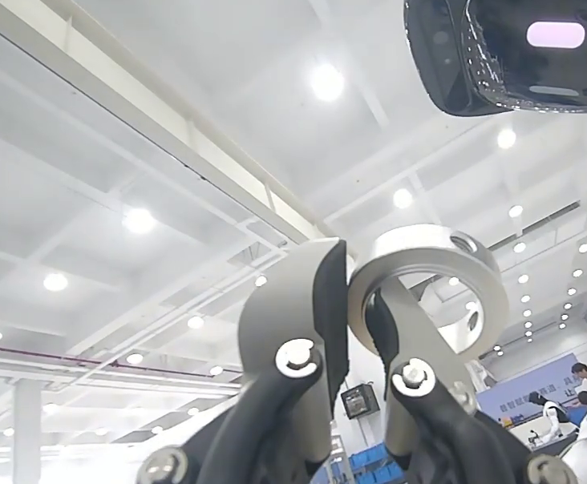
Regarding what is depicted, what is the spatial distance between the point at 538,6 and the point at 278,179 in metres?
5.370

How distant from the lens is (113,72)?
3.835m

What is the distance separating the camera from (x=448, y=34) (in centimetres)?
28.5

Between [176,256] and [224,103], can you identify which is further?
[176,256]

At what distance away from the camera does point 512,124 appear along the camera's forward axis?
17.246ft

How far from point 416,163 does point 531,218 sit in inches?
128.15

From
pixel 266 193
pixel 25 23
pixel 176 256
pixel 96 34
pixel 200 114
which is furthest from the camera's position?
pixel 176 256

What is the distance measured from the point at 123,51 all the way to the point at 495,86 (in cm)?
443.3

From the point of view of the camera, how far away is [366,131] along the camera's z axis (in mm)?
5147

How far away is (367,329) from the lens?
0.121 metres

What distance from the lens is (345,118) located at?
497.2 cm

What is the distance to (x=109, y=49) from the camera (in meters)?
3.954

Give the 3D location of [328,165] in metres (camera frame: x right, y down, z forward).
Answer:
(0.496, -1.069, 5.498)

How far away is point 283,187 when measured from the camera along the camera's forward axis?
5549mm

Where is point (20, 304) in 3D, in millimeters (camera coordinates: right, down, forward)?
(-4111, 944, 6233)

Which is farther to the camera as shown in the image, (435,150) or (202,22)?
(435,150)

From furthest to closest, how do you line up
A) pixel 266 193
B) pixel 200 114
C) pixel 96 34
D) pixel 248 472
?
pixel 266 193, pixel 200 114, pixel 96 34, pixel 248 472

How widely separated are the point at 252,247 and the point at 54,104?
306.6cm

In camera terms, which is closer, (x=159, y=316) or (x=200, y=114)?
(x=200, y=114)

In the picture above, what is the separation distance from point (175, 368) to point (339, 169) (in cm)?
540.6

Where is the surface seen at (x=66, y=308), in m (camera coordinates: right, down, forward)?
(-3.615, 1.076, 6.544)

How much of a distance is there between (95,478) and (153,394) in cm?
176.8

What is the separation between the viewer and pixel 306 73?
4.488 m
